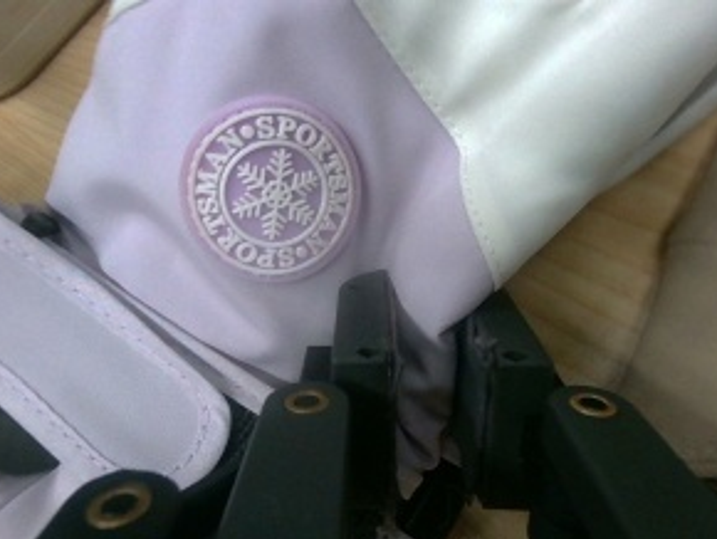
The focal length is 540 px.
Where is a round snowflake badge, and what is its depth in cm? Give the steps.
Pixel: (275, 189)
Edges: (208, 135), (337, 247)
Apparent span = sqrt((337 - 208)**2 + (247 - 135)**2) = 171 px
Real span ~ 2.8 cm
Distance from the camera = focal length * real span / apparent span = 540 * 2.8 / 171 = 8.8 cm
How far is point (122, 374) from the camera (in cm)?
9.0
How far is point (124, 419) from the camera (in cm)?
8.9
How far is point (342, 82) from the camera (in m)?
0.090
